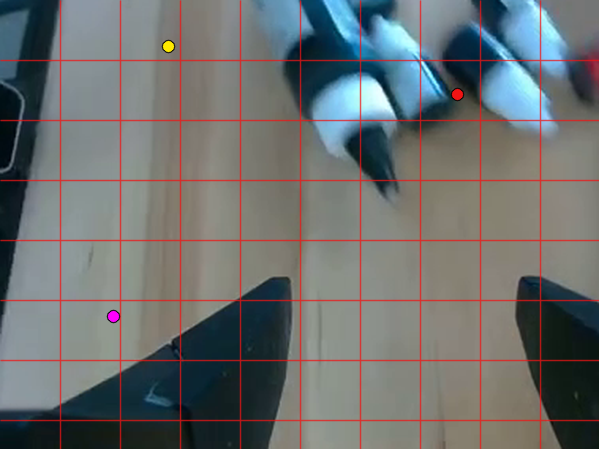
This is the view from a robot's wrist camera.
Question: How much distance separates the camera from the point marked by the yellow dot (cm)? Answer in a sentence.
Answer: The distance between the lens and the point marked by the yellow dot is 25.4 centimeters.

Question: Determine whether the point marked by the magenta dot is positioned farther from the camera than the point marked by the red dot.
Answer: yes

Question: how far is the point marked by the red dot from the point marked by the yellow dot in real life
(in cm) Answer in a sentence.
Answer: The direct distance between the point marked by the yellow dot and the point marked by the red dot works out to 14.2 centimeters.

